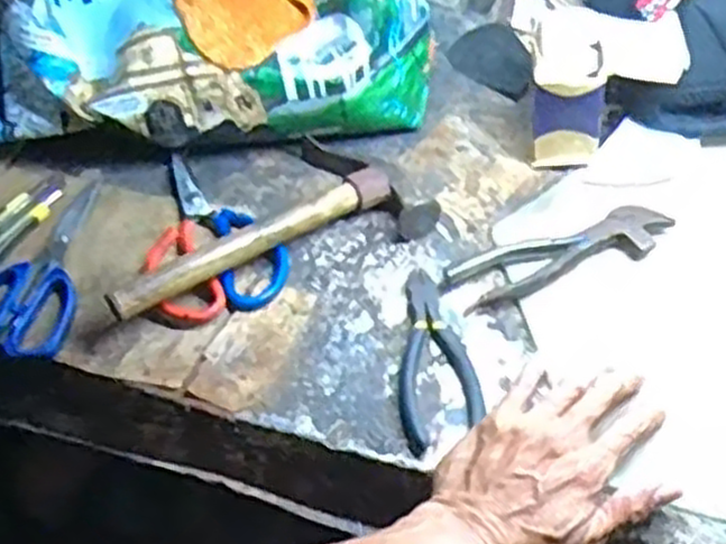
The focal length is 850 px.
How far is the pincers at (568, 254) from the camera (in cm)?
67.2
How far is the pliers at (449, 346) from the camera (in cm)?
61.5
